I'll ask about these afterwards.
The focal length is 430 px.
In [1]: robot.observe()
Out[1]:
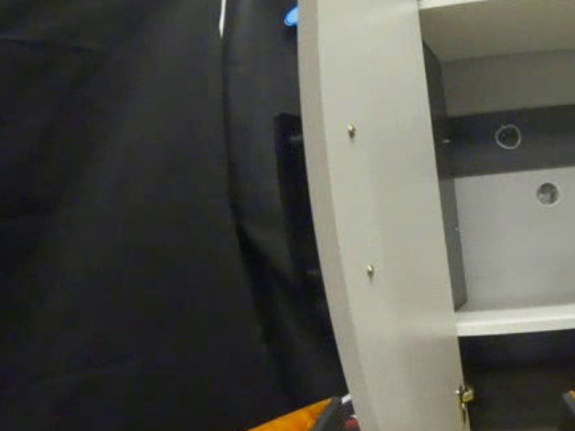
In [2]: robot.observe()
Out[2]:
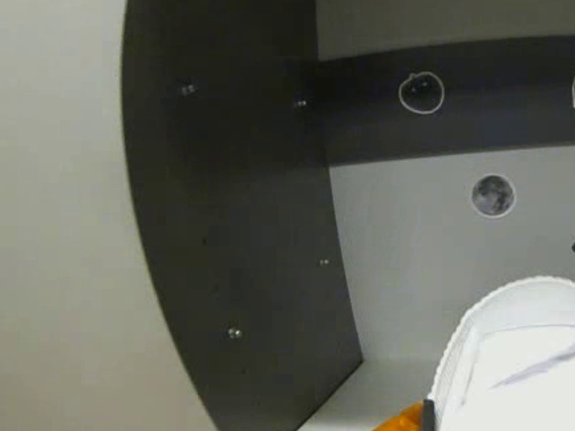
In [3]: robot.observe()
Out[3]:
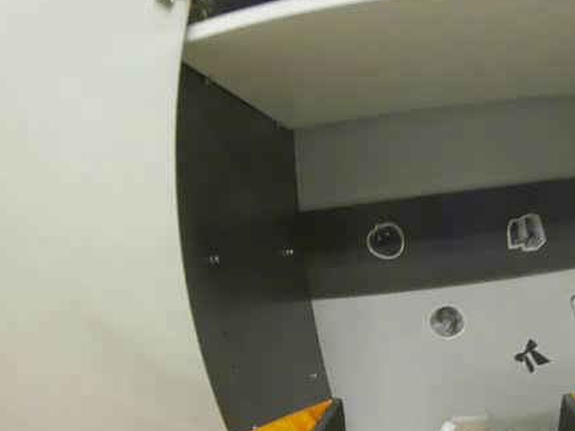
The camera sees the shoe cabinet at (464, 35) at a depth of 312 millimeters.
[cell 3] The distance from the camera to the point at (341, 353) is 495 millimeters.
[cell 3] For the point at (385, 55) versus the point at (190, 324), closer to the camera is the point at (190, 324).
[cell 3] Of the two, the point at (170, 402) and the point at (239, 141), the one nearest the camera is the point at (170, 402).
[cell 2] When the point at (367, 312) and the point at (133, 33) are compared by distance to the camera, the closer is the point at (133, 33).
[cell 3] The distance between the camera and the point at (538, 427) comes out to 409 millimeters.
